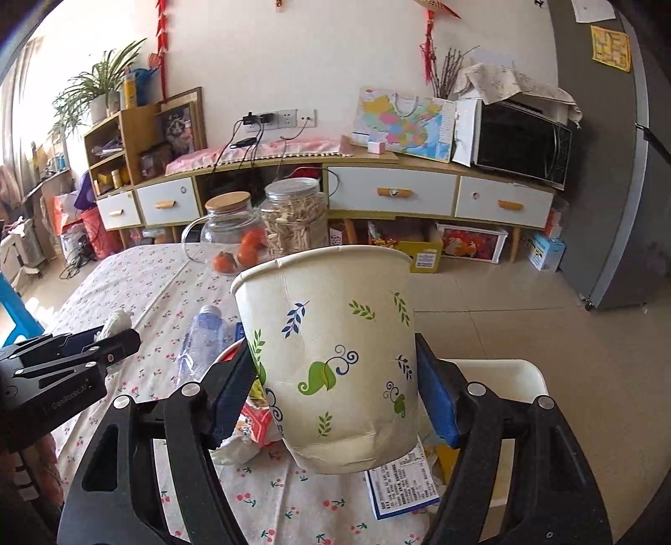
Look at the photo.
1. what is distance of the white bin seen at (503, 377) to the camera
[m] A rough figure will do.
0.33
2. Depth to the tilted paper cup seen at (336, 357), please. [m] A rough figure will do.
0.08
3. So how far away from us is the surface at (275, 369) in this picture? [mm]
88
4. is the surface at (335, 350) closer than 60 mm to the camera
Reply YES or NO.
NO
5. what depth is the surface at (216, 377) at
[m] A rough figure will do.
0.08
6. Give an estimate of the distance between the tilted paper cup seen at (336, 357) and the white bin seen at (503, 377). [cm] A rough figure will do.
40
